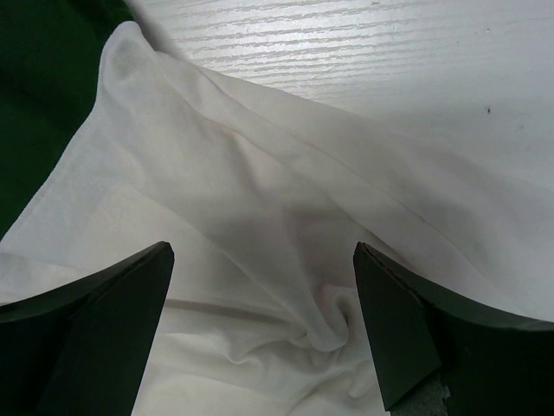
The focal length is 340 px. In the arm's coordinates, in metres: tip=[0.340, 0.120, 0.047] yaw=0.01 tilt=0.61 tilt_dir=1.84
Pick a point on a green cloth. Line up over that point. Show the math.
Green cloth: pixel (53, 39)
Where the gripper would land: (275, 227)
Error right in the image ≈ -0.107 m
Error up in the image ≈ 0.091 m
Image right, in the arm's axes = (cos(yaw), sin(yaw)) = (cos(0.01), sin(0.01)) = (1.000, 0.010)
Image up, in the arm's axes = (-sin(yaw), cos(yaw)) = (-0.010, 1.000)
Move = error right * image right + error up * image up = -0.107 * (1.000, 0.010) + 0.091 * (-0.010, 1.000) = (-0.108, 0.090) m
Target = tip + move = (0.340, 0.120) + (-0.108, 0.090) = (0.232, 0.210) m
Distance to move = sqrt((-0.108)^2 + 0.090^2) = 0.141 m
Lined up before moving (within 0.02 m)? 0.141 >= 0.02, so no
